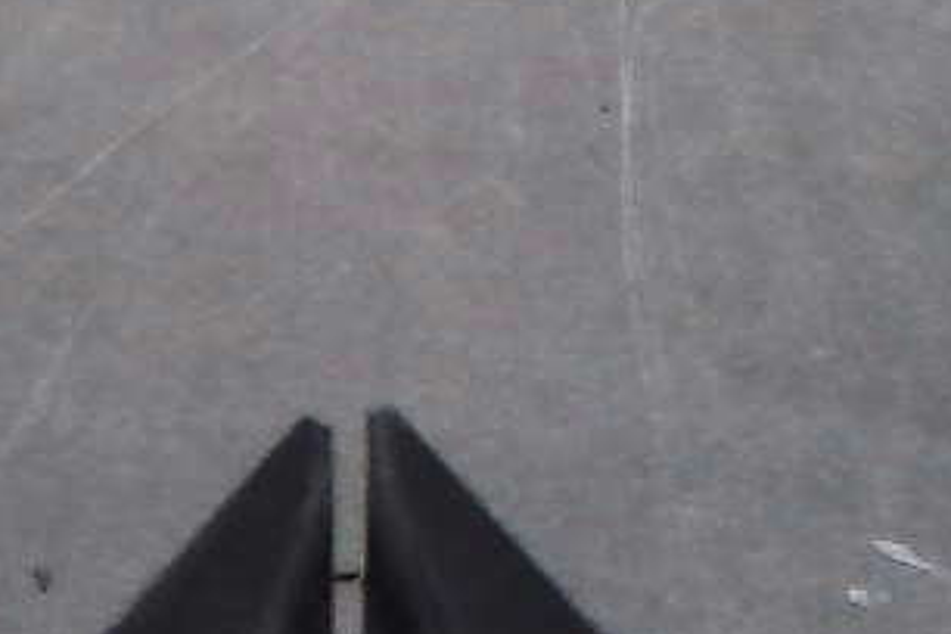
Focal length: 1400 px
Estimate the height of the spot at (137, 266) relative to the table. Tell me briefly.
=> The spot at (137, 266) is 0 mm above the table.
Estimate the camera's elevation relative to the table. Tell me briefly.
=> The camera is 206 mm above the table.
